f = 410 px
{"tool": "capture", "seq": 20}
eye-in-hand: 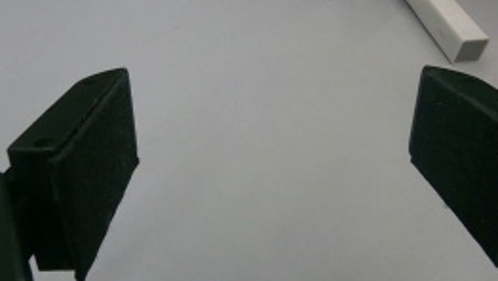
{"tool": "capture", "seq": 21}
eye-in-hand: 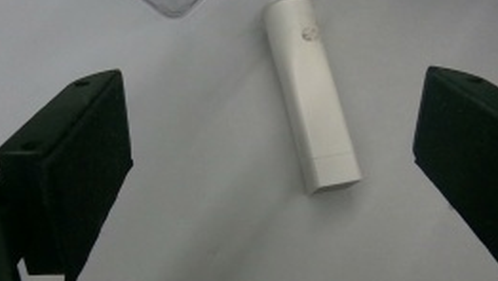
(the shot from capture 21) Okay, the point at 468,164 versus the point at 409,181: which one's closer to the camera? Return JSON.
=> {"answer": "point at 468,164"}
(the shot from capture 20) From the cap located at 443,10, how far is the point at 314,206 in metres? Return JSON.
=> {"answer_m": 0.171}
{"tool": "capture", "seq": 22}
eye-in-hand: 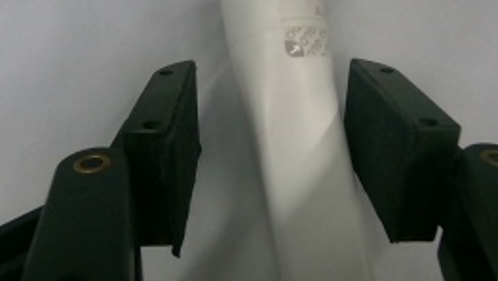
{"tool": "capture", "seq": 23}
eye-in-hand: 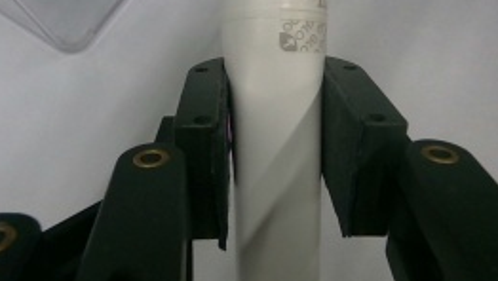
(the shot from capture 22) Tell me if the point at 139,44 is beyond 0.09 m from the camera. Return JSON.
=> {"answer": true}
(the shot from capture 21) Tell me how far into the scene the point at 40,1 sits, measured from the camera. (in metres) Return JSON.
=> {"answer_m": 0.207}
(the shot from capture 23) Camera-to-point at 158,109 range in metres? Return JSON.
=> {"answer_m": 0.152}
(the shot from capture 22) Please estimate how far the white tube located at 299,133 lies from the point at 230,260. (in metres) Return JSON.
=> {"answer_m": 0.042}
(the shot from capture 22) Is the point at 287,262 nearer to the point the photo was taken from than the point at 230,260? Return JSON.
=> {"answer": true}
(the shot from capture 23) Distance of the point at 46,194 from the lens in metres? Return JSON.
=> {"answer_m": 0.145}
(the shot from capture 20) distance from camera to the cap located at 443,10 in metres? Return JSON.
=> {"answer_m": 0.272}
